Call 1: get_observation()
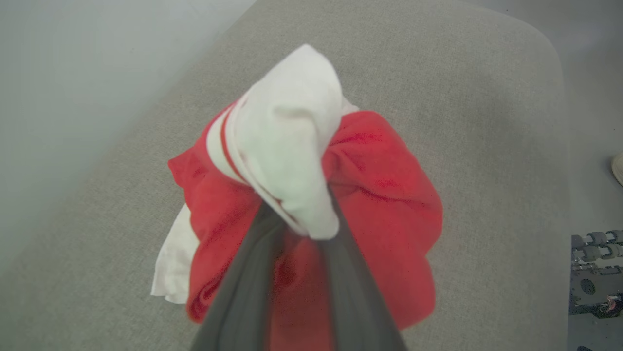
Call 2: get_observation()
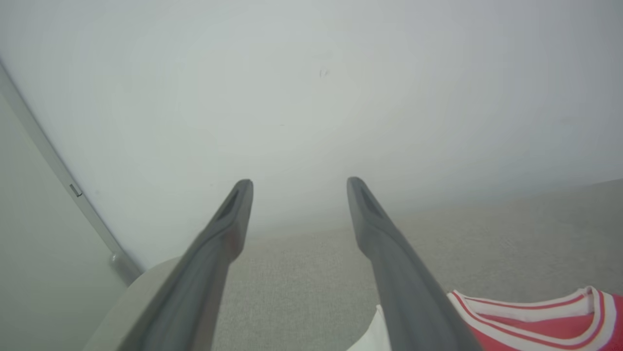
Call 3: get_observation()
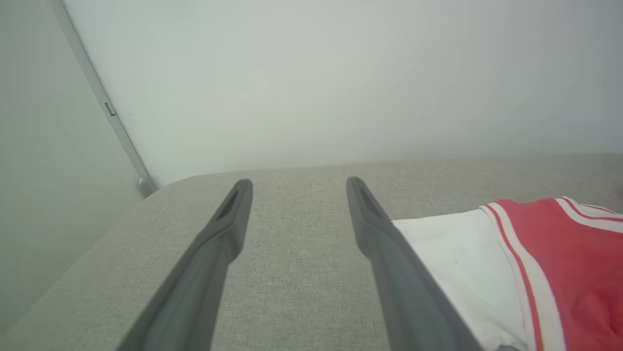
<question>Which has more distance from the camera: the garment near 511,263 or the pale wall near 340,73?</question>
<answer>The pale wall</answer>
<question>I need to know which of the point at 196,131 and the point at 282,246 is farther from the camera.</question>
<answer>The point at 196,131</answer>
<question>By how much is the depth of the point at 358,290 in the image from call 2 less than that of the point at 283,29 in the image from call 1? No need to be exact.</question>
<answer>0.07 m</answer>
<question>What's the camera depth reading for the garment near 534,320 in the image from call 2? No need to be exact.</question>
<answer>0.23 m</answer>
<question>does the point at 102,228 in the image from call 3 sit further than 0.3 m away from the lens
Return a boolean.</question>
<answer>True</answer>
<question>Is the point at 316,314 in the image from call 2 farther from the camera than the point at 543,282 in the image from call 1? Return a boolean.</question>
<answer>True</answer>
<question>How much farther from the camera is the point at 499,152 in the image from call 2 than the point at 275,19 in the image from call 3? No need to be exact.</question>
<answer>0.08 m</answer>
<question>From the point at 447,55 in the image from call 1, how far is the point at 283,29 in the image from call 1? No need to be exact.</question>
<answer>0.24 m</answer>
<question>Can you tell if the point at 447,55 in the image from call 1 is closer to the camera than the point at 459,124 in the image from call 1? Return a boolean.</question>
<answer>False</answer>
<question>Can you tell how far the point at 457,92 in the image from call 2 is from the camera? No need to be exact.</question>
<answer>0.50 m</answer>
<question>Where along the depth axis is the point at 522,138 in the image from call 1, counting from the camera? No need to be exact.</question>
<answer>0.26 m</answer>
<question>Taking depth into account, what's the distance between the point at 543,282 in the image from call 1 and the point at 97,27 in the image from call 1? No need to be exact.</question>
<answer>0.65 m</answer>
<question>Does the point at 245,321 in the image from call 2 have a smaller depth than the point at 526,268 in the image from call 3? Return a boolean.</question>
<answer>False</answer>
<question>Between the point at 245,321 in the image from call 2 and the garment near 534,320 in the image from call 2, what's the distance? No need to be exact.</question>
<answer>0.32 m</answer>
